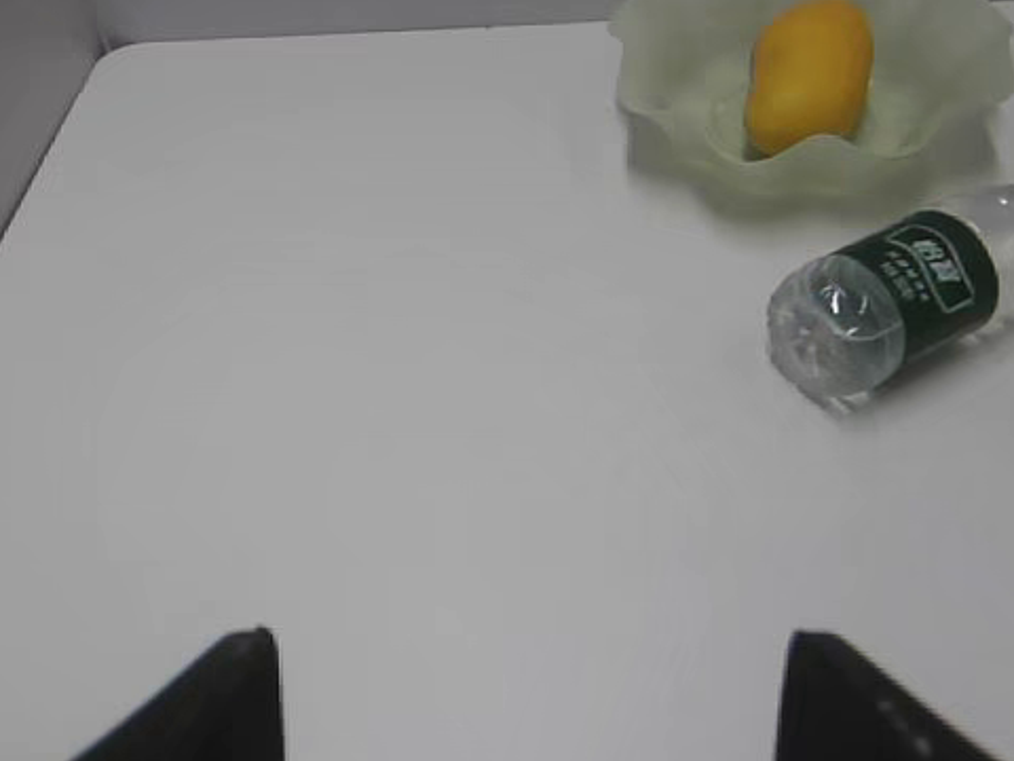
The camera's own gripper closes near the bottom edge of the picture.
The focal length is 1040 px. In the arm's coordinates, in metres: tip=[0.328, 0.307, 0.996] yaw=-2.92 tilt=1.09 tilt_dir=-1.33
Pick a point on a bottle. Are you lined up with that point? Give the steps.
Bottle: pixel (926, 299)
Going straight down, the gripper lands: below the image
Error right in the image ≈ 0.160 m
Error up in the image ≈ 0.263 m
Image right, in the arm's axes = (cos(yaw), sin(yaw)) = (cos(-2.92), sin(-2.92)) = (-0.976, -0.220)
Image up, in the arm's axes = (-sin(yaw), cos(yaw)) = (0.220, -0.976)
Move = error right * image right + error up * image up = 0.160 * (-0.976, -0.220) + 0.263 * (0.220, -0.976) = (-0.098, -0.292) m
Target = tip + move = (0.328, 0.307) + (-0.098, -0.292) = (0.230, 0.015) m
Length of the move = sqrt((-0.098)^2 + (-0.292)^2) = 0.308 m
Lined up (within 0.02 m)? 0.308 >= 0.02, so no
